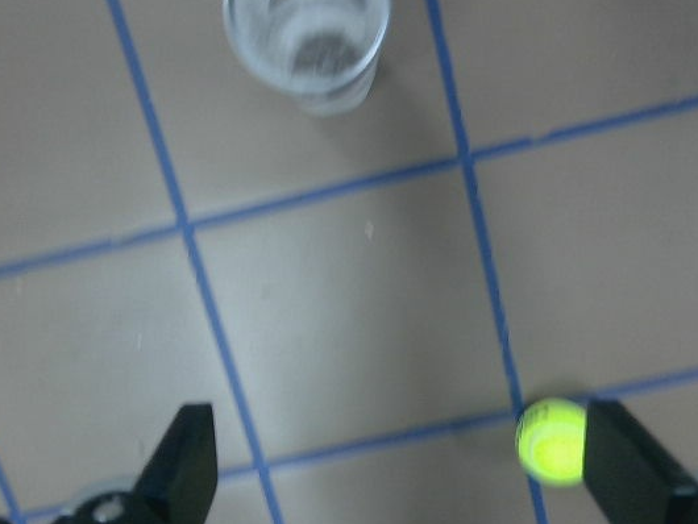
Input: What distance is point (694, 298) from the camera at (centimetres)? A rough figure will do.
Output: 53
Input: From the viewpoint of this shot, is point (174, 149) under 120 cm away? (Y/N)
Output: Y
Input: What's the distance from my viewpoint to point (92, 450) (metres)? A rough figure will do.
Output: 0.56
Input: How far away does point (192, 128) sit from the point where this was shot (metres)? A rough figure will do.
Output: 0.50
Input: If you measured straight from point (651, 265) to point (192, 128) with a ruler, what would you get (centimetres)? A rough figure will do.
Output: 40
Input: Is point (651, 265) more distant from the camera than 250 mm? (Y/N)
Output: Y
